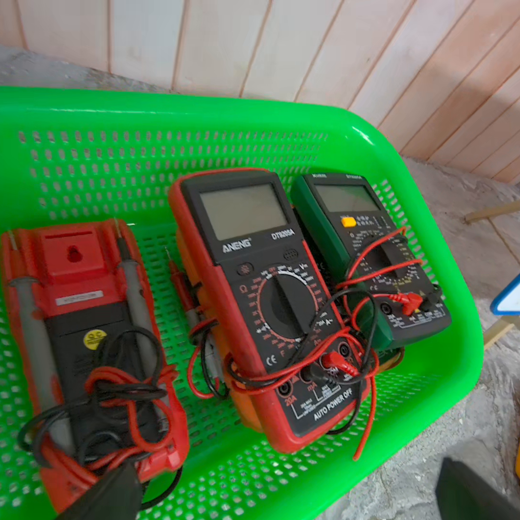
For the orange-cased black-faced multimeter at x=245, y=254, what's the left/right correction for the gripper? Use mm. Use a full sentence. Relative to the jaws, the side-to-side position of the orange-cased black-faced multimeter at x=245, y=254 is 28 mm left.
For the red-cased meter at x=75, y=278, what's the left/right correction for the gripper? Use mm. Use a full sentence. Relative to the jaws, the side-to-side position of the red-cased meter at x=75, y=278 is 130 mm left.
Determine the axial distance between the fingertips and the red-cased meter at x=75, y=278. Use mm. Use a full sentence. The axial distance from the jaws to the red-cased meter at x=75, y=278 is 120 mm.
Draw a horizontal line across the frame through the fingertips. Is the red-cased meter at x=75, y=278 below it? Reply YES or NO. NO.
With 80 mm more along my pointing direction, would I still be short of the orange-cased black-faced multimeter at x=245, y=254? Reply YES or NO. YES
